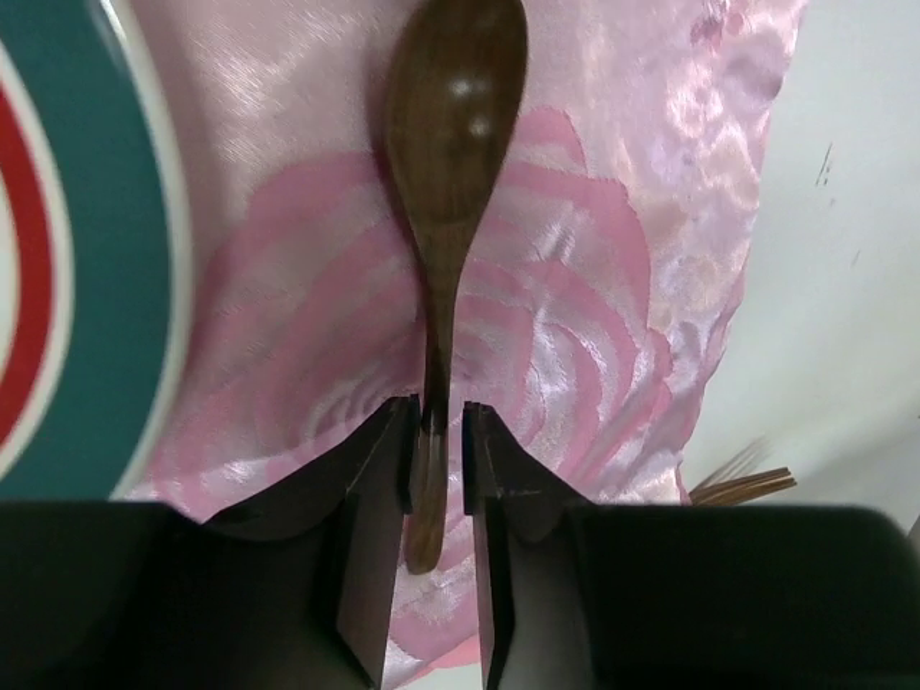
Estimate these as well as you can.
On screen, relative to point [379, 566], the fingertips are higher.
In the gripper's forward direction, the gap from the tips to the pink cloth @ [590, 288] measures 35 millimeters.
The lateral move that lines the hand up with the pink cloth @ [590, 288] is 43 millimeters right.
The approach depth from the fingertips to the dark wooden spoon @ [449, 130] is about 24 millimeters.
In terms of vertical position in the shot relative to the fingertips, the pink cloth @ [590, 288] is further up.
